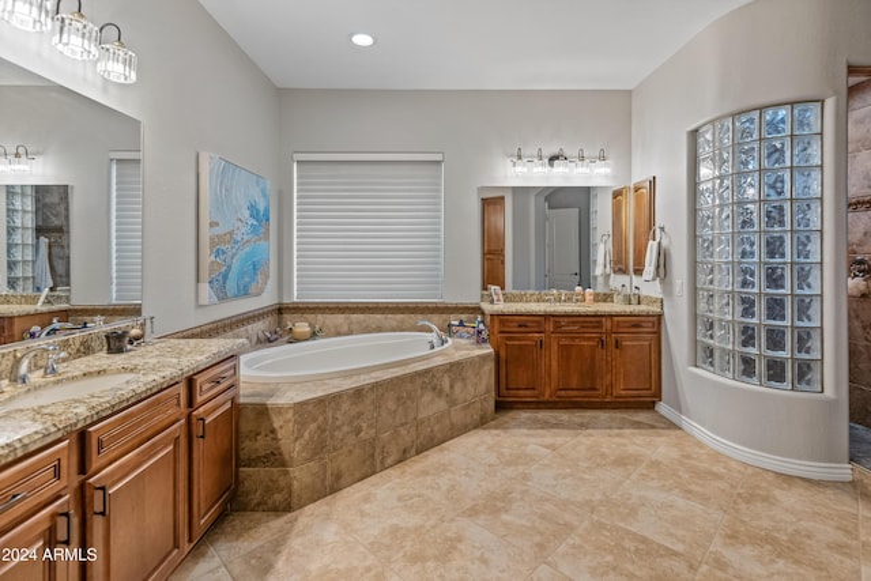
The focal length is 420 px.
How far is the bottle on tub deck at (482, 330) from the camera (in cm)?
359.4
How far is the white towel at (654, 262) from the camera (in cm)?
340.4
